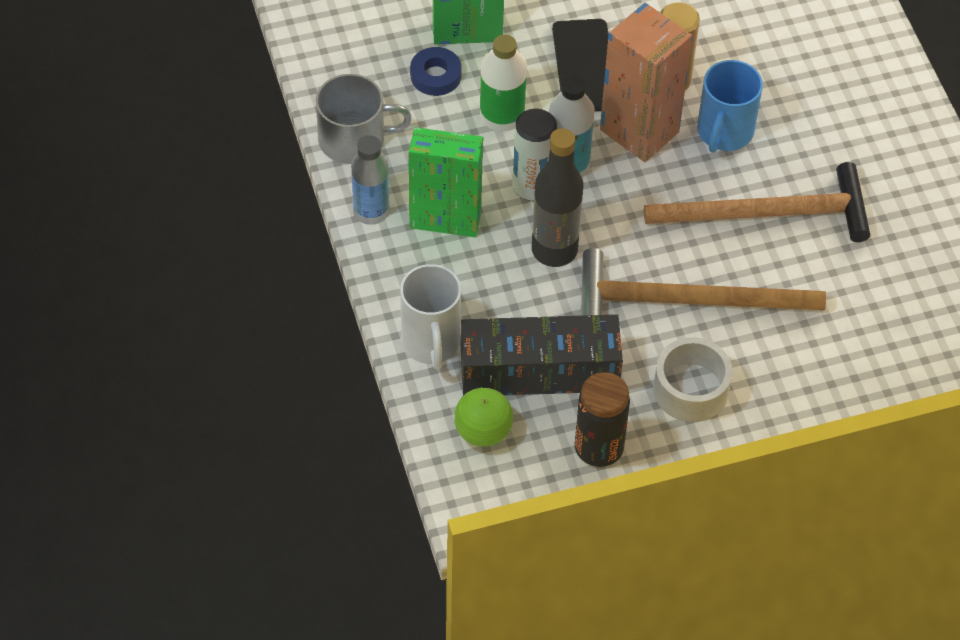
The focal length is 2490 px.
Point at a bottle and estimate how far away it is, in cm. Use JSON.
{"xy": [502, 85], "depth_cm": 322.2}
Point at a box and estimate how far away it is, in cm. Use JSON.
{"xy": [538, 353], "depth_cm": 302.5}
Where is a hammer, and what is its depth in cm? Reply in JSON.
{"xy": [776, 206], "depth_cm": 321.3}
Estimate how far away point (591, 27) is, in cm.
339.3
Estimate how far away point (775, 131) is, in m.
3.310
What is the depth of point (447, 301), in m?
3.098
